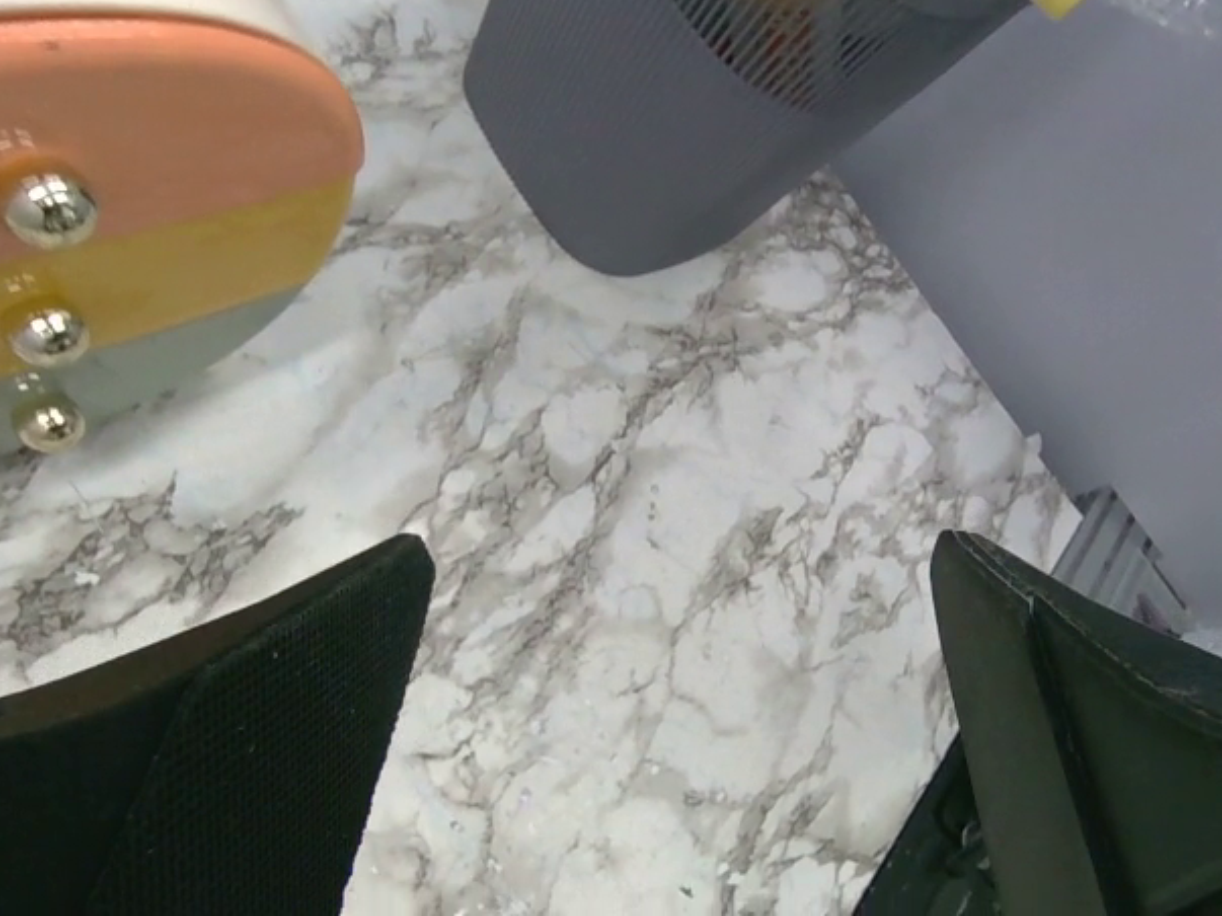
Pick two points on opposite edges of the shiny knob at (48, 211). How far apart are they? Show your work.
True size: about 1.9 cm
Edges: (48, 173), (48, 248)
Apparent size = 248 - 173 = 75 px
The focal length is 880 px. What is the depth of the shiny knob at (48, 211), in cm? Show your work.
Distance from the camera = focal length * true size / apparent size = 880 * 1.9 / 75 = 22.3 cm
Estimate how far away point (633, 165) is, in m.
0.513
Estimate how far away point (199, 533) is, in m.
0.407
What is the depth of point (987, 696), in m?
0.122
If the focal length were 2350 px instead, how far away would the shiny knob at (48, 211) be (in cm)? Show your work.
Distance from the camera = focal length * true size / apparent size = 2350 * 1.9 / 75 = 59.5 cm
